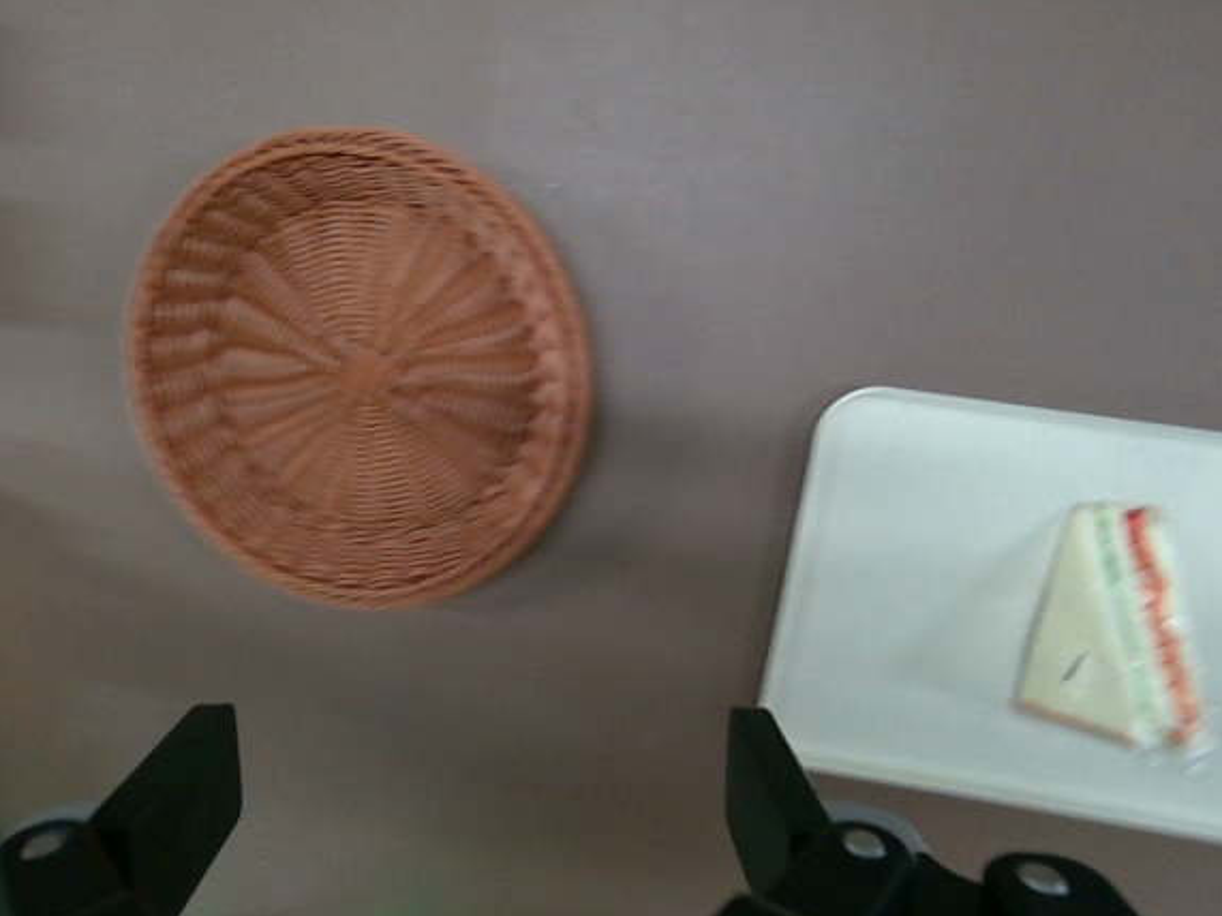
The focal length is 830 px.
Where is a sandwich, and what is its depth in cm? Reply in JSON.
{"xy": [1118, 630], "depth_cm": 51.8}
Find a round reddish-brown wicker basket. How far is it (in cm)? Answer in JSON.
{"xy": [360, 367], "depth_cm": 54.0}
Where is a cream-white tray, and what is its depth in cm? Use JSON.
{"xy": [908, 572], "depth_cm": 53.7}
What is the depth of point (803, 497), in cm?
53.5
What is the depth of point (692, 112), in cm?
49.3
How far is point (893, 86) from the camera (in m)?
0.476
